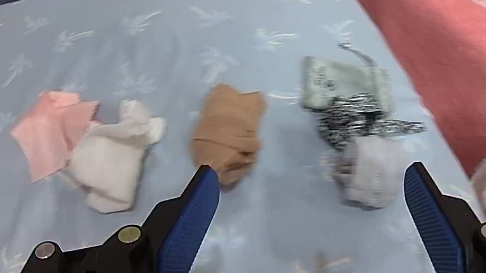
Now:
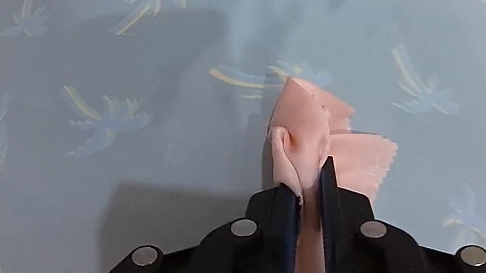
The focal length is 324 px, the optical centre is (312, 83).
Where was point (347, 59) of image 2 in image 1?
[96, 76]
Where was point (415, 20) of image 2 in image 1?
[140, 46]
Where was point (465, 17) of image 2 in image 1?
[181, 33]
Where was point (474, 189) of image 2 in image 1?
[154, 129]
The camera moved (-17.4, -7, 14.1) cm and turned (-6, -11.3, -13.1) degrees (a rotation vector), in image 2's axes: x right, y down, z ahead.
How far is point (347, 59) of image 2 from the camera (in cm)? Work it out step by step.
Match in image 1: (96, 76)
Lens distortion: too large to triangulate
Estimated depth ≈ 17.4 cm
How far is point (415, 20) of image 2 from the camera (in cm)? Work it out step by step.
Match in image 1: (140, 46)
Lens distortion: too large to triangulate
Estimated depth ≈ 20.2 cm
